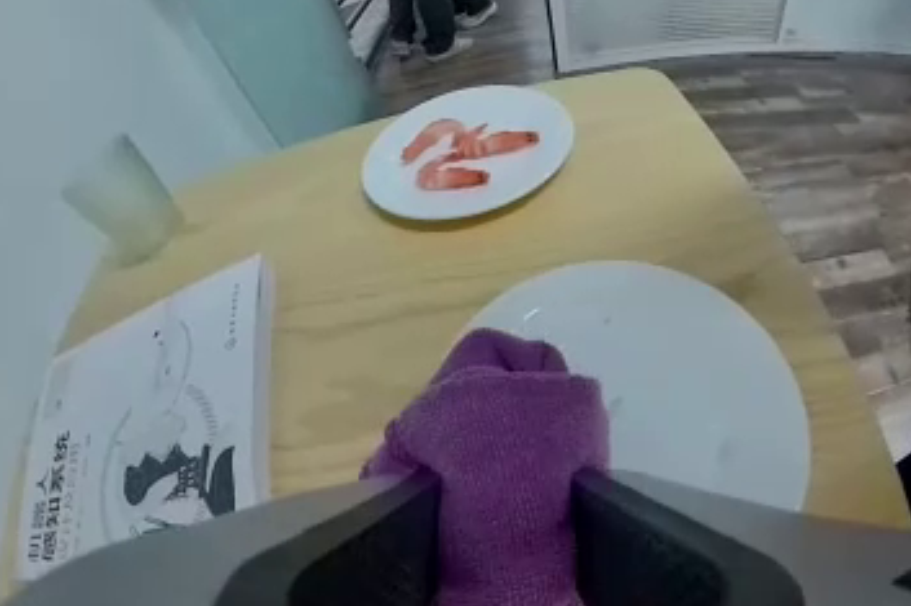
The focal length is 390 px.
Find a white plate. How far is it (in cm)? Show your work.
Position in the image: (499, 104)
Edges: (368, 192), (567, 113)
Size in pixels = √((567 - 368)² + (192 - 113)²) = 214 px
Real size ≈ 15.2 cm
Depth = focal length × real size / size in pixels = 390 × 15.2 / 214 = 27.7 cm
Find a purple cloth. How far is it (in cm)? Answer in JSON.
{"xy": [507, 426], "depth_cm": 9.6}
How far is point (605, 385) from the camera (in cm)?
16.0
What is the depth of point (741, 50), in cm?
159.5
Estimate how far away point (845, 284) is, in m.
0.894
